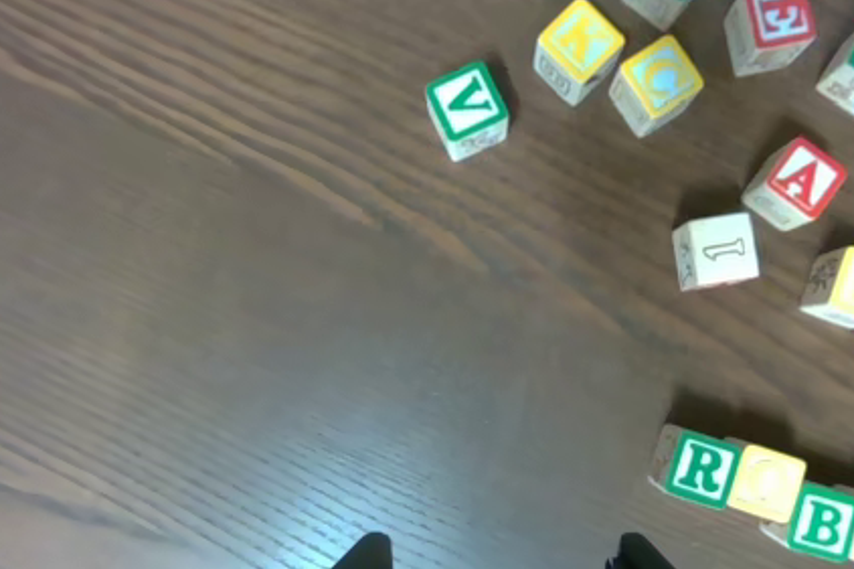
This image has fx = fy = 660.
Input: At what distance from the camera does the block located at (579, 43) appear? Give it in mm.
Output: 301 millimetres from the camera.
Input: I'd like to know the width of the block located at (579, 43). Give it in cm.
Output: I'd put it at 3.8 centimetres.
